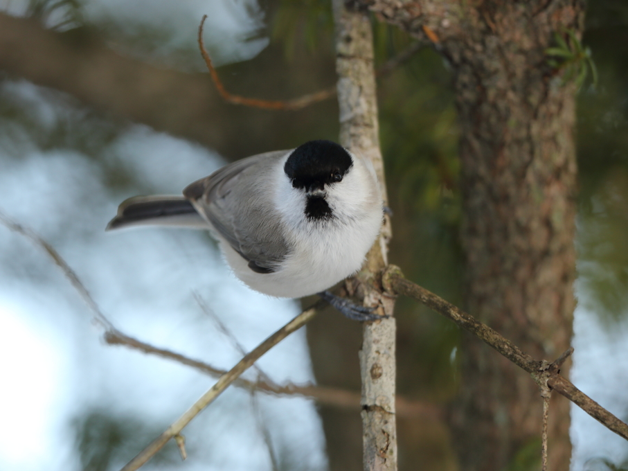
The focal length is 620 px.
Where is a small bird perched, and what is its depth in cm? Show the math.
Position in the image: (282, 218)
Edge pixels: (120, 206), (379, 227)
Span in pixels = sqrt((379 - 120)**2 + (227 - 206)**2) = 260 px
Actual span ~ 8.3 cm
Depth = focal length * actual span / span in pixels = 620 * 8.3 / 260 = 19.8 cm
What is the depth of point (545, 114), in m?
0.194
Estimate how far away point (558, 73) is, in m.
0.189
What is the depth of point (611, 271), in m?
0.243
